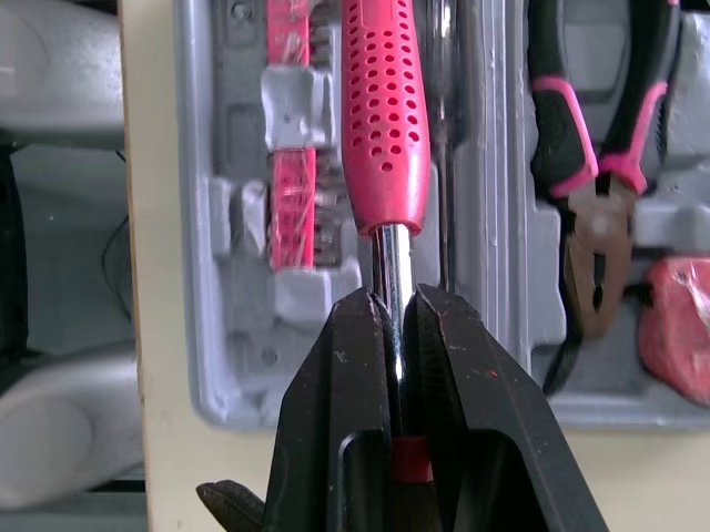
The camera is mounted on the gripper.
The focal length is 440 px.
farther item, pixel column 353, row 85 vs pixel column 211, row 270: pixel column 211, row 270
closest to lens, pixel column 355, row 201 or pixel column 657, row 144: pixel column 355, row 201
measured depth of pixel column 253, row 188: 17.1 cm
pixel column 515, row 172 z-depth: 16.4 cm
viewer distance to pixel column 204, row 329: 17.1 cm
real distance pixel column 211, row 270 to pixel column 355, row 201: 9.3 cm
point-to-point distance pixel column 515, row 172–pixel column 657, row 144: 5.7 cm
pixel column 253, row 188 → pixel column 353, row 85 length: 7.7 cm
